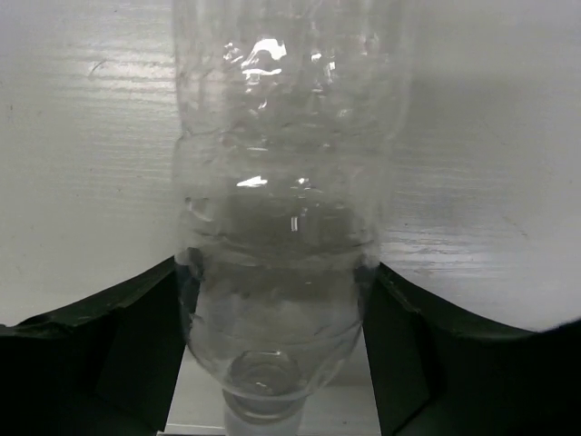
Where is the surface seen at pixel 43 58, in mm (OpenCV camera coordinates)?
(-91, -60, 129)

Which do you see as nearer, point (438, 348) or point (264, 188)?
point (438, 348)

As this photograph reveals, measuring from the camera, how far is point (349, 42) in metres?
0.13

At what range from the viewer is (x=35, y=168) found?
0.462 feet

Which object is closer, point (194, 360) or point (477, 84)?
point (477, 84)

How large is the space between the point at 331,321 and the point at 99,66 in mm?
137

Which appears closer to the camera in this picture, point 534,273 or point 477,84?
point 477,84

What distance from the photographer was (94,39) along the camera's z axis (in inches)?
5.01

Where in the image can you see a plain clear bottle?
(280, 209)

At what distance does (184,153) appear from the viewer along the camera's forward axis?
13.9cm

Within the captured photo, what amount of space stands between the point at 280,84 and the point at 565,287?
0.15 m

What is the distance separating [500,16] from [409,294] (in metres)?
0.11

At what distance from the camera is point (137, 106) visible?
13.4cm

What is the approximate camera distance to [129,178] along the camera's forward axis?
14.2 cm

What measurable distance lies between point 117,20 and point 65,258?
0.321ft

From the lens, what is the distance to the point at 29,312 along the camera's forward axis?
159 millimetres

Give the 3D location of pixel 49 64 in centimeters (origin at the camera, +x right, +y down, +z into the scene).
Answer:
(-8.9, -5.8, 13.0)

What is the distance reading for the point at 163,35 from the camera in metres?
0.13
